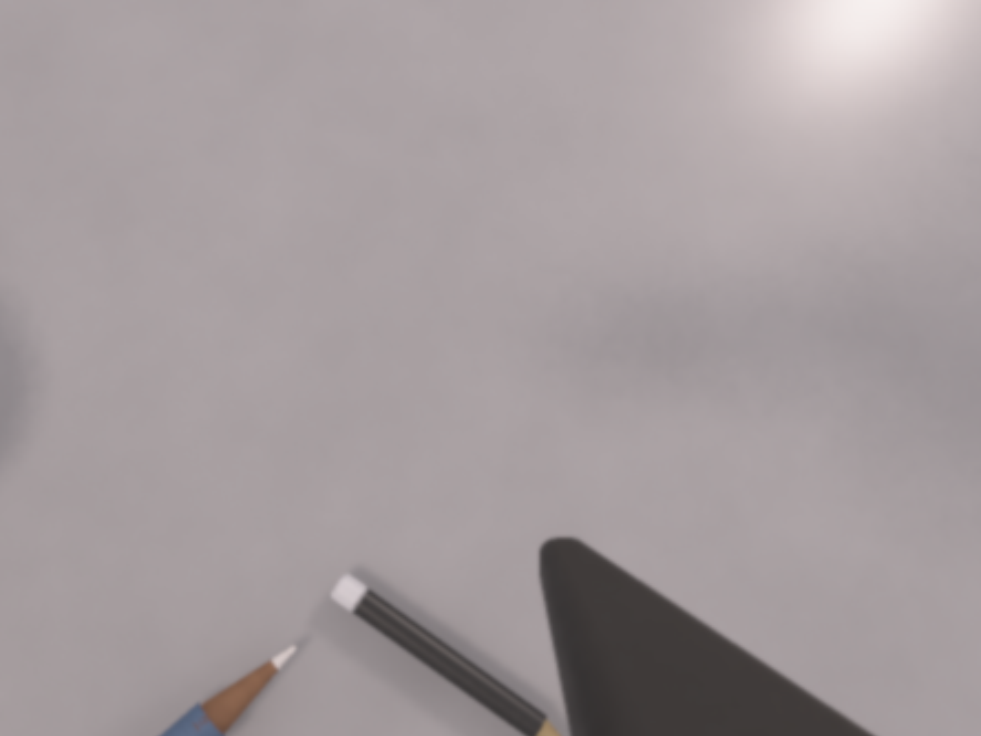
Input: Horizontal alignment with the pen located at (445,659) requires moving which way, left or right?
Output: right
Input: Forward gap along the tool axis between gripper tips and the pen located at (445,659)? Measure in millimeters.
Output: around 155 mm
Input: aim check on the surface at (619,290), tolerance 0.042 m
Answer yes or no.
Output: no
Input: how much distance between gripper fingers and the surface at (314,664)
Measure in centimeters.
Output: around 19.8 cm
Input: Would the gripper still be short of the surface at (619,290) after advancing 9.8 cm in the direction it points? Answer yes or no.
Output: yes
